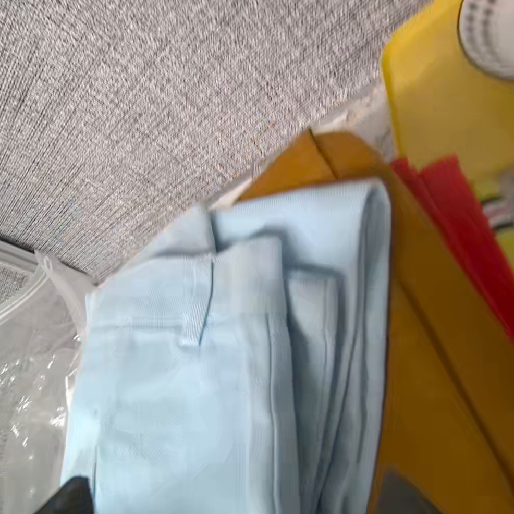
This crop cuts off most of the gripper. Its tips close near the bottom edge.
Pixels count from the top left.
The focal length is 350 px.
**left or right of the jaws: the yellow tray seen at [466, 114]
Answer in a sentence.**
It's right for the yellow tray.

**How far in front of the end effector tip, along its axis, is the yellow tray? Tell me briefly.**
Roughly 29.7 cm.

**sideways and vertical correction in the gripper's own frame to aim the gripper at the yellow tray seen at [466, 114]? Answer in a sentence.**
The gripper should go 20.8 cm right and 8.7 cm up.

